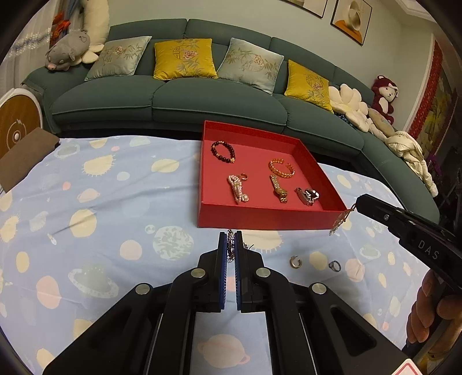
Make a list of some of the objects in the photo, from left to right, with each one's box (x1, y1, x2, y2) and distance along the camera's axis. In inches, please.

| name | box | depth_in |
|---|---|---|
| green sofa | [23, 19, 439, 223] | 27.3 |
| yellow pillow | [153, 39, 218, 80] | 34.6 |
| red box | [198, 121, 346, 230] | 16.3 |
| gold wristwatch | [270, 175, 287, 203] | 12.0 |
| yellow pillow | [284, 60, 334, 113] | 42.3 |
| ring | [329, 260, 341, 272] | 9.0 |

